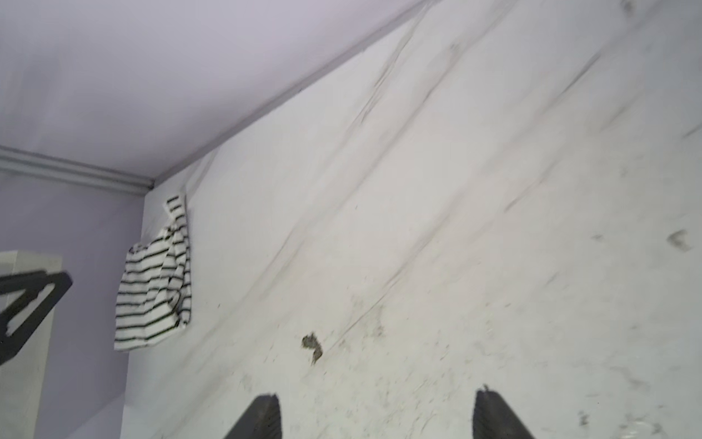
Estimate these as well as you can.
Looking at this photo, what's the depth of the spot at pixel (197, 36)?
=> About 16.1 inches
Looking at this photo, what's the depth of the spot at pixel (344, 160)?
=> About 15.0 inches
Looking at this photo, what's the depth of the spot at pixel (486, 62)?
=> About 11.0 inches
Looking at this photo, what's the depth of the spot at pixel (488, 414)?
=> About 3.3 inches
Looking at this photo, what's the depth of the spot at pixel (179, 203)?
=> About 24.6 inches
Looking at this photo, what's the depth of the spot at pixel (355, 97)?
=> About 15.0 inches
